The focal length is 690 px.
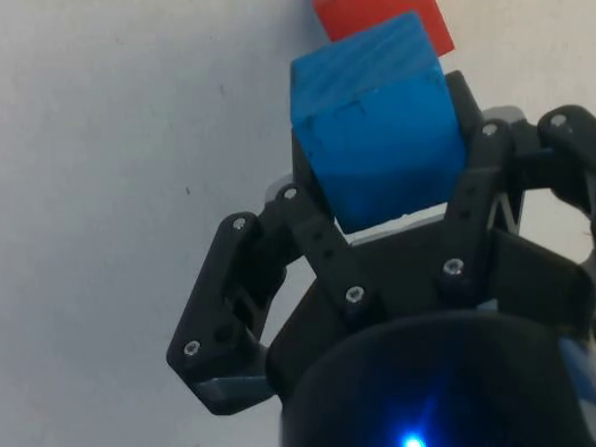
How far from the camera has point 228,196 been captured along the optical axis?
41.9 centimetres

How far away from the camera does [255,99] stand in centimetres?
38.3

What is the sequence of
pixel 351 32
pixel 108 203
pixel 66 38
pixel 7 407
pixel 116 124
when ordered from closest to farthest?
pixel 351 32 < pixel 66 38 < pixel 116 124 < pixel 108 203 < pixel 7 407

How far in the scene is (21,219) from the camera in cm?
42.5

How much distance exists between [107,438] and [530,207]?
0.364 metres

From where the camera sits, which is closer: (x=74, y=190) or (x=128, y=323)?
(x=74, y=190)

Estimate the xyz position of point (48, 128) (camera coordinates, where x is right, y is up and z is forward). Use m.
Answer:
(-0.140, 0.053, 0.390)

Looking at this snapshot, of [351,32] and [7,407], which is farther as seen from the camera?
[7,407]

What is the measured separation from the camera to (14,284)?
1.492ft

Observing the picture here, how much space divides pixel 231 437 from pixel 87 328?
152 millimetres

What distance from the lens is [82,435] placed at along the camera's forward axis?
0.545m

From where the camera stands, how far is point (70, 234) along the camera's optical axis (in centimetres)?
43.2

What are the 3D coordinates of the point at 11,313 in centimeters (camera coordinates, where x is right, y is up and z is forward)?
(-19.2, -6.1, 46.9)

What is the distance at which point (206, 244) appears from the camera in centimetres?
44.0

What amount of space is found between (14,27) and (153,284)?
0.590 feet

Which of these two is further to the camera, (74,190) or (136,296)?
(136,296)

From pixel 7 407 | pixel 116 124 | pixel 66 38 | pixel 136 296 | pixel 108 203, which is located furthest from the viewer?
pixel 7 407

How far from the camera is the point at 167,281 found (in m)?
0.457

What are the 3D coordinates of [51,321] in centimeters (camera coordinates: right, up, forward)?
(-16.8, -6.7, 47.5)

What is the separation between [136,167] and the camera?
40.6cm

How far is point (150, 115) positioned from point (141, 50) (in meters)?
0.037

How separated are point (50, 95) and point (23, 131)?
0.094ft

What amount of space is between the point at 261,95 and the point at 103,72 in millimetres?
85
